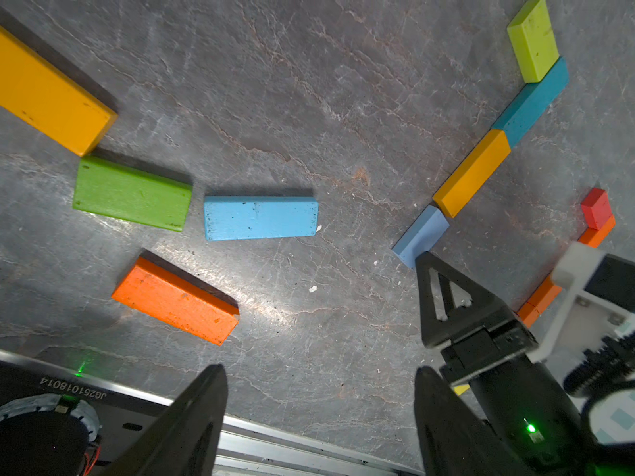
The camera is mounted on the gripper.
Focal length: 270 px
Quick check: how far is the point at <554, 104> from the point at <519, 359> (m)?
It's about 0.276 m.
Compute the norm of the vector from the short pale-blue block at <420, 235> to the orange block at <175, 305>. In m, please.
Around 0.230 m.
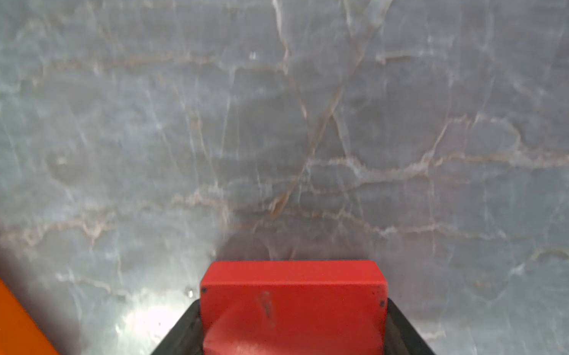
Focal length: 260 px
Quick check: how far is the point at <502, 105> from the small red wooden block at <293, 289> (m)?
It's about 0.097 m.
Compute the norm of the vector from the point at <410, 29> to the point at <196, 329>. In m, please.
Around 0.119 m.
